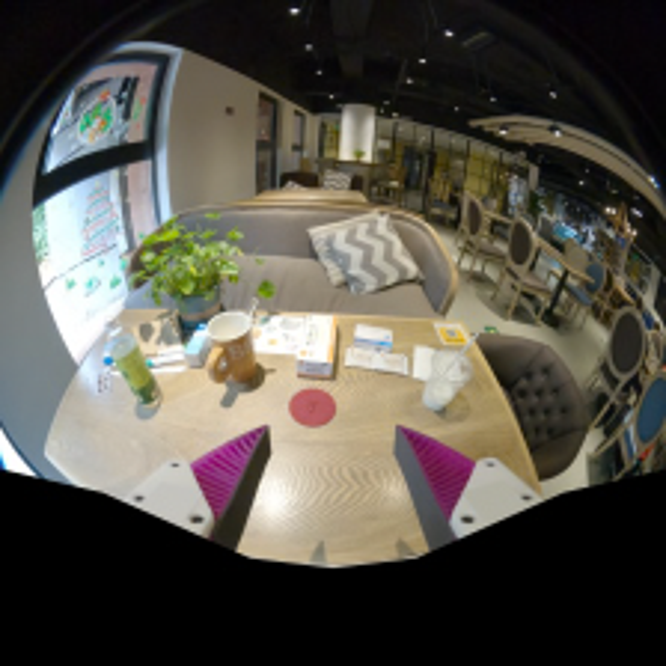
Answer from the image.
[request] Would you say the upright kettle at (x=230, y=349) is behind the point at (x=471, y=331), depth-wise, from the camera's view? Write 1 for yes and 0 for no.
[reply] 0
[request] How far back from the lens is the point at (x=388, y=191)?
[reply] 4.80 m
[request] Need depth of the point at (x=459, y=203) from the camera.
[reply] 5.11 m
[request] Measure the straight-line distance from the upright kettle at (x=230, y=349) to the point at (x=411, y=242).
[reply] 1.25 m
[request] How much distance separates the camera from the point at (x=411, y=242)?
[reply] 1.37 m
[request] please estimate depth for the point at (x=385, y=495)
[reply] 0.35 m
